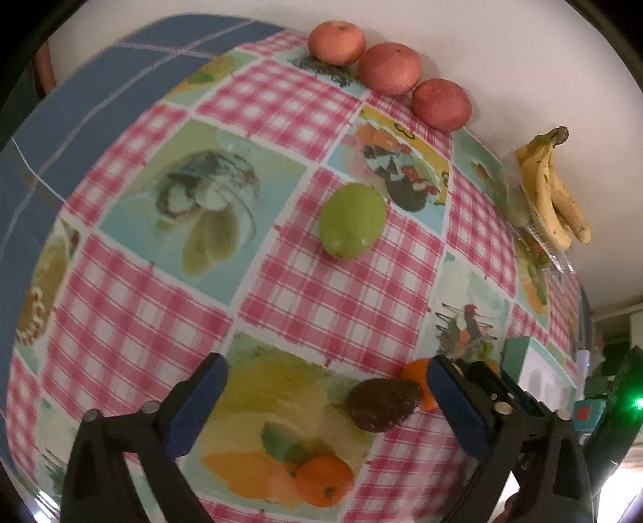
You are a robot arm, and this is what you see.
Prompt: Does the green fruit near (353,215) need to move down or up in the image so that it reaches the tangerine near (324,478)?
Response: down

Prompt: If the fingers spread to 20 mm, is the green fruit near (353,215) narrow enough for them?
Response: no

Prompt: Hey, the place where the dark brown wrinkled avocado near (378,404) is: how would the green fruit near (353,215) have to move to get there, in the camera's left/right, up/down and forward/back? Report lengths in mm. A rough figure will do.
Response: right by 12, then down by 102, then back by 14

